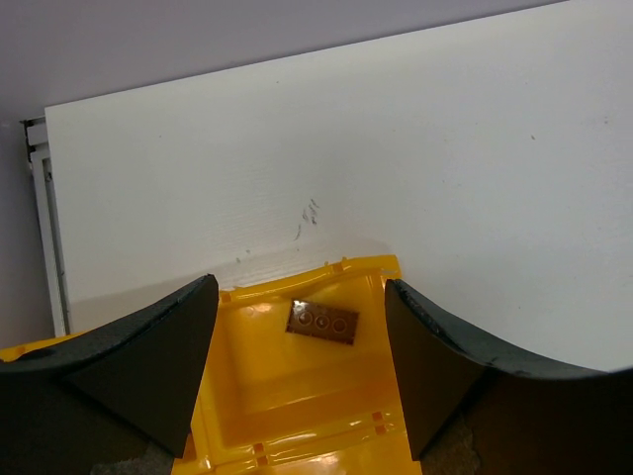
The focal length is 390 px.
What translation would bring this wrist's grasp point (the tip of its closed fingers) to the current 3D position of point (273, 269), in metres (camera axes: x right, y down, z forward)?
(-0.035, 0.011, 0.227)

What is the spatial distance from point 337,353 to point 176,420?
26.2 cm

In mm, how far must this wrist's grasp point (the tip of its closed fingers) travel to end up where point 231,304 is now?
163

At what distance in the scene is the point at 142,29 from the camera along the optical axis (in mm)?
335

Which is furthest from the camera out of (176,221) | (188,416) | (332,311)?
(176,221)

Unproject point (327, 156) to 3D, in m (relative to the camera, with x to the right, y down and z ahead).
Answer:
(0.013, -0.085, 0.395)

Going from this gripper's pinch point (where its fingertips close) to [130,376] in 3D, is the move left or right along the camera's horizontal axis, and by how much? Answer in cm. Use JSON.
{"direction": "left", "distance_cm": 3.5}

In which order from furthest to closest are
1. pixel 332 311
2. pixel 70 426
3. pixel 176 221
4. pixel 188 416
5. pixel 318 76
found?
pixel 318 76
pixel 176 221
pixel 332 311
pixel 188 416
pixel 70 426

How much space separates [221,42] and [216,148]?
0.102 m

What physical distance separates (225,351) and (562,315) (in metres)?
0.321

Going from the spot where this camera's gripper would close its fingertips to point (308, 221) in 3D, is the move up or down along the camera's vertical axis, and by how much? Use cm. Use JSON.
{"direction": "up", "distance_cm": 3.6}

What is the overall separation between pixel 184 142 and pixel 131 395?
0.353m

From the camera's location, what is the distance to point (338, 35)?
0.401 metres

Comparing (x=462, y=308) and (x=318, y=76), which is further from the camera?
(x=318, y=76)

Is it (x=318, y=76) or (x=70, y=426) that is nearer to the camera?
(x=70, y=426)

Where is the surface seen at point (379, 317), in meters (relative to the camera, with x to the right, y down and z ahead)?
(0.060, 0.073, 0.364)

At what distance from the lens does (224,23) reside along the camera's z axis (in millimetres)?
349

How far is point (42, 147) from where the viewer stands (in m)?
0.412

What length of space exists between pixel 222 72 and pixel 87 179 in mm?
178

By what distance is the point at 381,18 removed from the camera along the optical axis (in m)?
0.392

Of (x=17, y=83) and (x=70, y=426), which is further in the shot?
(x=17, y=83)

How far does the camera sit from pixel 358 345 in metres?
0.361

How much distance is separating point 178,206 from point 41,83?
0.175 m

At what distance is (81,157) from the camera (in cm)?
39.4

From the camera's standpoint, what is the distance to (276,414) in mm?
333

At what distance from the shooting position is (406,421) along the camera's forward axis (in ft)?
0.399

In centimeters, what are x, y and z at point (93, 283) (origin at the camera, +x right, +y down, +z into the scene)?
(-21.6, 4.2, 37.3)
